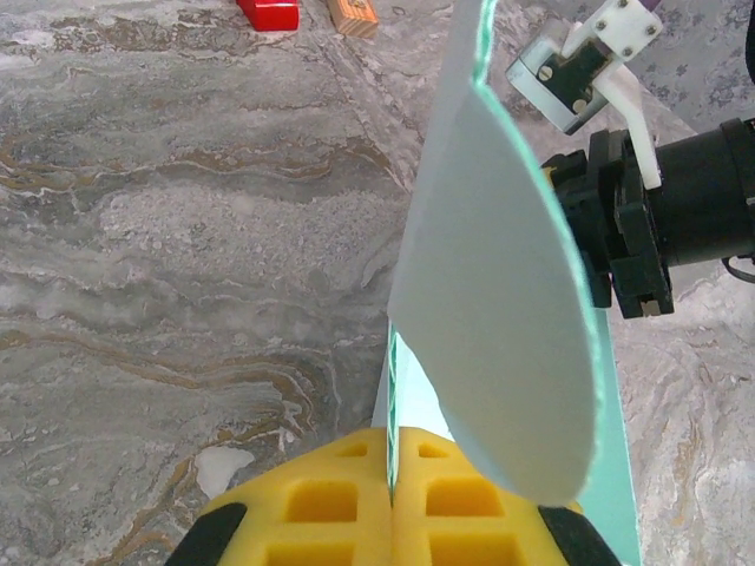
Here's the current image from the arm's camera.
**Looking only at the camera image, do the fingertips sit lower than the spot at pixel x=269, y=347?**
yes

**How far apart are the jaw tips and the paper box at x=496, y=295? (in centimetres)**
5.6 cm

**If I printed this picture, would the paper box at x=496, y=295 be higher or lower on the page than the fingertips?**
higher

